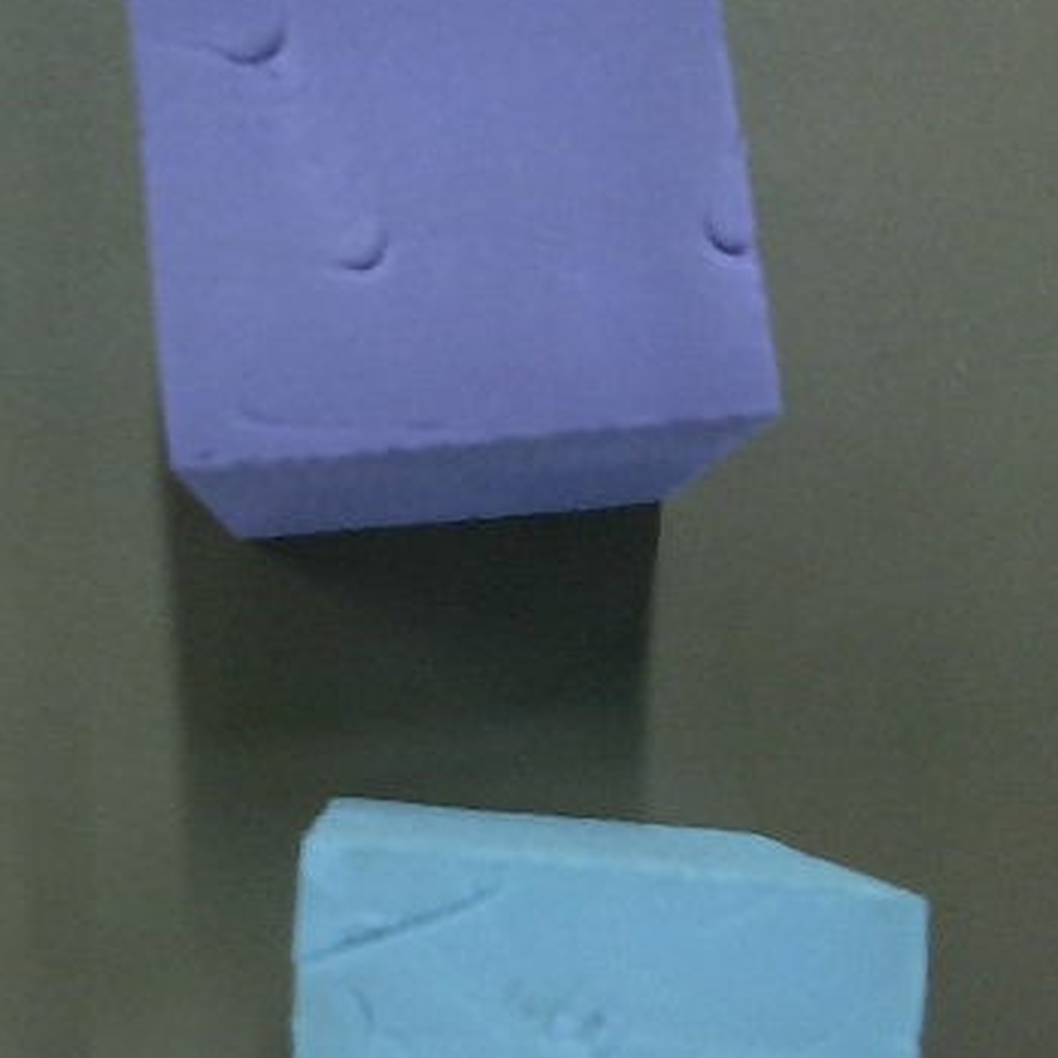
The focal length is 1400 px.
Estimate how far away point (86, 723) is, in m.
0.197
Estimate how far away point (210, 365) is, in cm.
14.0
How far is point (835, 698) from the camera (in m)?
0.194
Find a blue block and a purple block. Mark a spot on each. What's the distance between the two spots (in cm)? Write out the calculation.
Blue block: at (592, 1038), depth: about 12.4 cm
Purple block: at (456, 271), depth: about 14.1 cm
Offset across the image: about 7.2 cm
Depth offset = 14.1 - 12.4 = 1.7 cm
Distance = sqrt(offset across the image^2 + depth offset^2) = sqrt(7.2^2 + 1.7^2) = 7.4 cm
